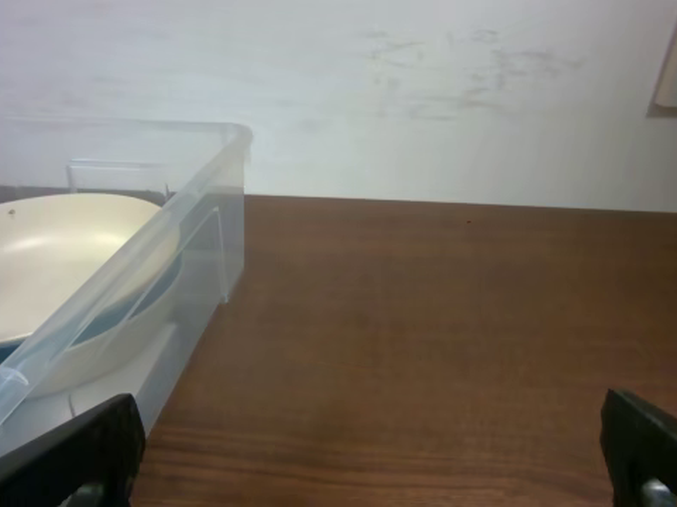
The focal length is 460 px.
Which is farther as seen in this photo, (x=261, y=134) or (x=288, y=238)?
(x=261, y=134)

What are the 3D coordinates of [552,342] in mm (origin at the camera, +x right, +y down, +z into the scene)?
(176, 74, 367)

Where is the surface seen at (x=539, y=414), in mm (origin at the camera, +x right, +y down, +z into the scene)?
(137, 110, 303)

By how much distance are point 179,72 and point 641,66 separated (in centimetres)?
54.5

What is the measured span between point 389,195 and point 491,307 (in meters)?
0.256

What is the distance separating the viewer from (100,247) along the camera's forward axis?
413 millimetres

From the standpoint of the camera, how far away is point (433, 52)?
52.3cm

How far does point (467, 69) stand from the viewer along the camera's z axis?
1.735 feet

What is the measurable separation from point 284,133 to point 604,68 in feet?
1.281

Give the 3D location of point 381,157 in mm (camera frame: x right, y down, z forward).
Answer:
(57, -125, 592)

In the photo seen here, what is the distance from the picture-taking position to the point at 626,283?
44.2 cm

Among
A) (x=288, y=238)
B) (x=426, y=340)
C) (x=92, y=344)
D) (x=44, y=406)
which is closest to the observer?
(x=44, y=406)

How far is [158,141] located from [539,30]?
0.425 m

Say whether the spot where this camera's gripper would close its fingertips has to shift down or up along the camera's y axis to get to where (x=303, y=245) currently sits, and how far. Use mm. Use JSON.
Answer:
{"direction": "up", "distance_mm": 43}

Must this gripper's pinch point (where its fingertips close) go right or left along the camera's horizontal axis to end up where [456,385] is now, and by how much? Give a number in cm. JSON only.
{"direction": "right", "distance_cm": 8.1}

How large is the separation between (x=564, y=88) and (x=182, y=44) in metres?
0.456

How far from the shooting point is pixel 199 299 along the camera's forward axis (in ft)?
1.162

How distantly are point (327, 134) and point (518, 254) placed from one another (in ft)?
0.903

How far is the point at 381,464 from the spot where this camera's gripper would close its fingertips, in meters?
0.202

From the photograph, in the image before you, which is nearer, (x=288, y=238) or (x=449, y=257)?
(x=449, y=257)

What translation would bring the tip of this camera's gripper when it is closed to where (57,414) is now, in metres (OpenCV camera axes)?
(-0.126, 0.035, 0.108)

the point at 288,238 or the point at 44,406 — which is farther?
the point at 288,238

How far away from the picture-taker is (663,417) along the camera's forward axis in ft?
0.251

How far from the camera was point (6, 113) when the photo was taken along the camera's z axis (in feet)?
1.992

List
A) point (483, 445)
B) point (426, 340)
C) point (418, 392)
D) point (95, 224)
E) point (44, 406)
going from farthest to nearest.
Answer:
point (95, 224) > point (426, 340) > point (418, 392) > point (483, 445) > point (44, 406)

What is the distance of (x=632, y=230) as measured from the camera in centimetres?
54.6

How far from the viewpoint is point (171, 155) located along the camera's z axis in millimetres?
433
